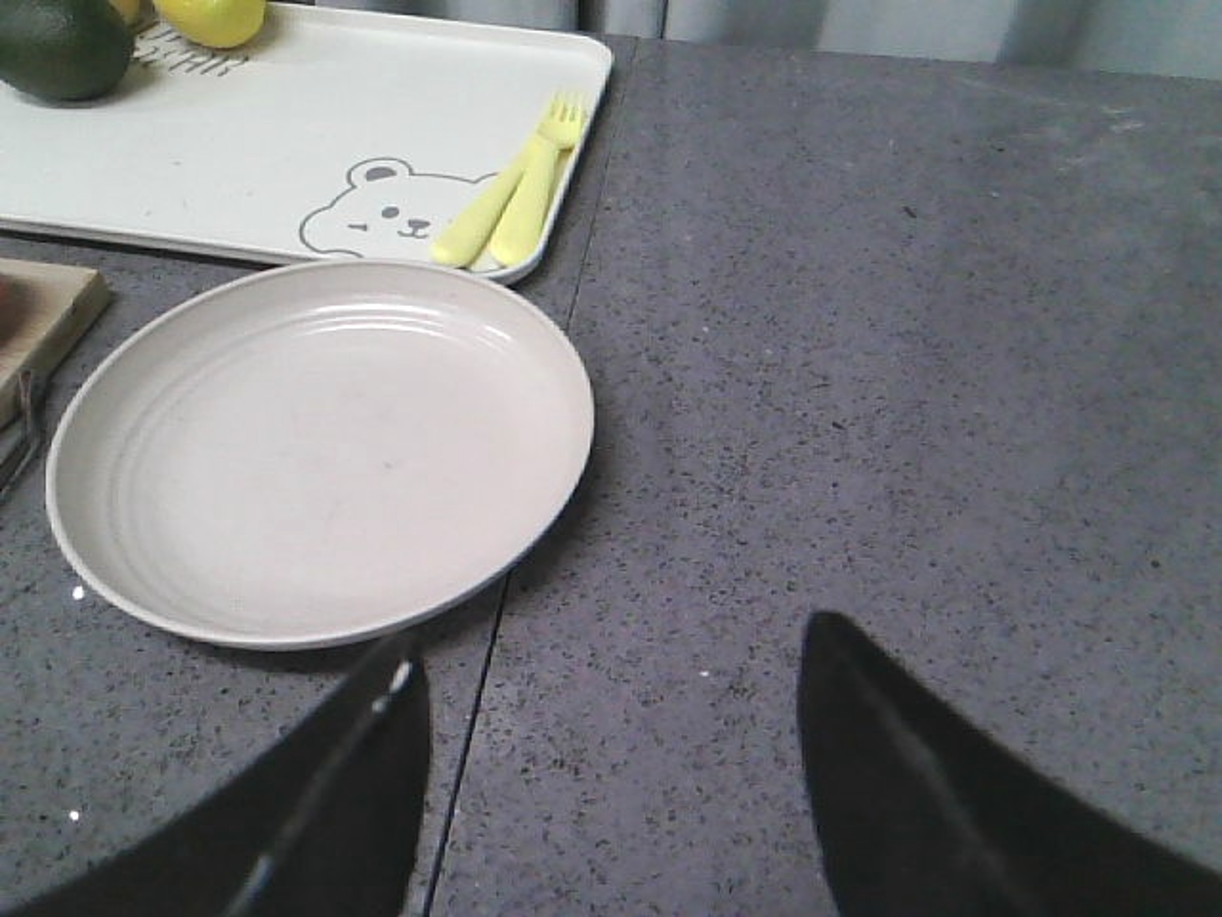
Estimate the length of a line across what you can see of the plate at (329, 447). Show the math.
Real size ~ 19.4 cm
Edge pixels: (58, 540), (582, 366)
Size in pixels = sqrt((582 - 58)**2 + (540 - 366)**2) = 552 px
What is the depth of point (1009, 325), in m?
0.439
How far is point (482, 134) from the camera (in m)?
0.565
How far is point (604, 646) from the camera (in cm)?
31.8
